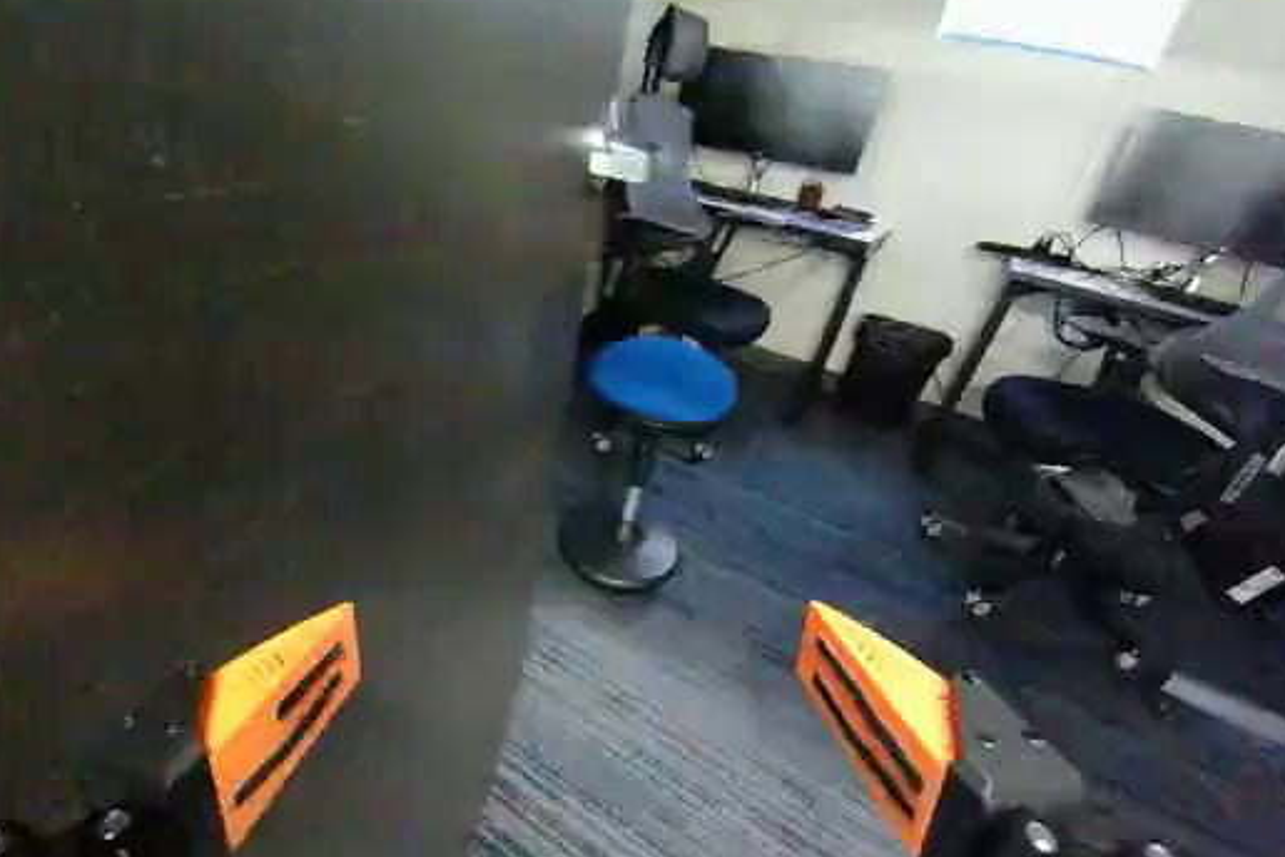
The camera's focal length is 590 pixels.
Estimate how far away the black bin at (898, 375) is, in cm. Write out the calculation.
Real size ≈ 32.7 cm
Opposite edges: (850, 359), (925, 385)
Apparent size = √((925 - 850)² + (385 - 359)²) = 79 px
Distance from the camera = focal length × real size / apparent size = 590 × 32.7 / 79 = 244.2 cm
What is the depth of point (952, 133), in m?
2.270
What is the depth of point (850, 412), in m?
2.695
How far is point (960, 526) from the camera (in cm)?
197.2
